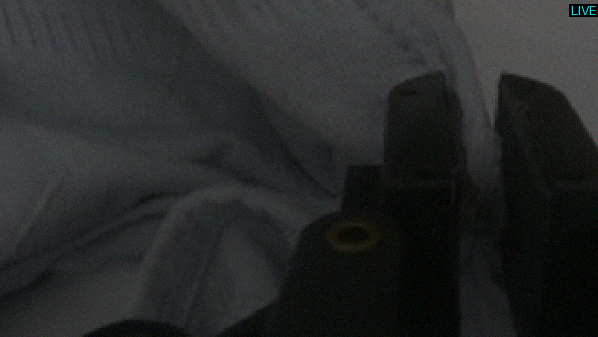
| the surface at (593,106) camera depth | 10 inches |
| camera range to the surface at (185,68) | 8 inches |
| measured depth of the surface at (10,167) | 7 inches |
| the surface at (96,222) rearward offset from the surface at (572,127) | 4 inches |
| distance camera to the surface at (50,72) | 8 inches |
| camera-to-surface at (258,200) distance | 7 inches |
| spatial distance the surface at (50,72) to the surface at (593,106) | 8 inches |
